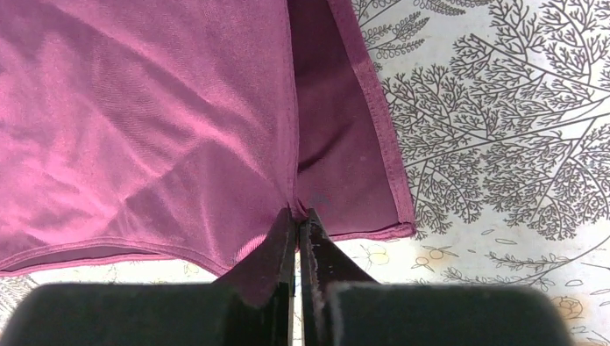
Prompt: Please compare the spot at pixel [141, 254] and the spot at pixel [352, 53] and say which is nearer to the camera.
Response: spot at pixel [352, 53]

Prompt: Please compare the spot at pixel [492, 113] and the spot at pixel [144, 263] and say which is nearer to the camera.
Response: spot at pixel [492, 113]

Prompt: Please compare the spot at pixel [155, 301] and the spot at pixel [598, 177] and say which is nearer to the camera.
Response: spot at pixel [155, 301]

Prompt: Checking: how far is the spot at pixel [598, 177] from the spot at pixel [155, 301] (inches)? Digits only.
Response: 6.8

